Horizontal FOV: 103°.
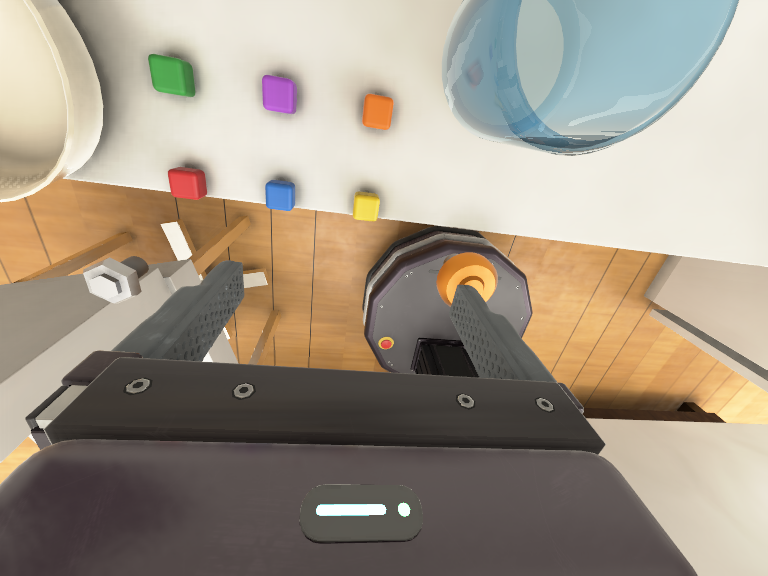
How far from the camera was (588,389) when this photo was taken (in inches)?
59.66

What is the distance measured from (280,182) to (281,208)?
1.7 cm

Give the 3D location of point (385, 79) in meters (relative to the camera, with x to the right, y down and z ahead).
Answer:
(0.001, -0.132, 0.193)

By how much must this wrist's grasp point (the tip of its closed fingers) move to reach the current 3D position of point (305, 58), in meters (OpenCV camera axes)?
(-0.031, -0.140, 0.022)

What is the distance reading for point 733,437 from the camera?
1295 millimetres

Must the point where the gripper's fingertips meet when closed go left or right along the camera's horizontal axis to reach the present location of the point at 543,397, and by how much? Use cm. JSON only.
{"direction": "right", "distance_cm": 5.7}

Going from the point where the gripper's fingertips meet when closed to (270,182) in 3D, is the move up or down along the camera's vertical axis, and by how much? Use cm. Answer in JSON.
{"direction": "up", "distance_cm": 7.2}

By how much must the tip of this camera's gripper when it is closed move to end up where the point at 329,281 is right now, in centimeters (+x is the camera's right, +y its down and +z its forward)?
(-18.2, -2.5, 94.9)

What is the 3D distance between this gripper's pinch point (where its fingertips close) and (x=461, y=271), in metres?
0.088

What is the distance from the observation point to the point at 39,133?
188 mm

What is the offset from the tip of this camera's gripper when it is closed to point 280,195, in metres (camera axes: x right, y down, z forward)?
(-0.053, -0.063, 0.043)

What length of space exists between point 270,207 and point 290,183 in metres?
0.022

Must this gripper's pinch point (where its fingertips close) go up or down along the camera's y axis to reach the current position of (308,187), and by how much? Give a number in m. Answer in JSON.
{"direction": "up", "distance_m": 0.074}

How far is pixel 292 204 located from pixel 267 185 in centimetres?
1.9

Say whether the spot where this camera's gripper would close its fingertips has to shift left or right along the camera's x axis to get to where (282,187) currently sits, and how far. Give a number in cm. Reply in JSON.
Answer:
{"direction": "left", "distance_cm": 5.1}

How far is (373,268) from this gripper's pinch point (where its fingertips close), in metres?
0.832

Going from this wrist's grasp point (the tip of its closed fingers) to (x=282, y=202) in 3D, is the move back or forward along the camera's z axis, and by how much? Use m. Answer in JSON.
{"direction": "forward", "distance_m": 0.045}

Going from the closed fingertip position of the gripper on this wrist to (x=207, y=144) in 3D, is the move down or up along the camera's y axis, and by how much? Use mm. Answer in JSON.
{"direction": "up", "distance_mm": 96}

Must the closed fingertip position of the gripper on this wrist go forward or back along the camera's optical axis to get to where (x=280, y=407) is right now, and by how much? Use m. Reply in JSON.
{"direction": "back", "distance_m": 0.100}

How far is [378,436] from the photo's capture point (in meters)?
0.061
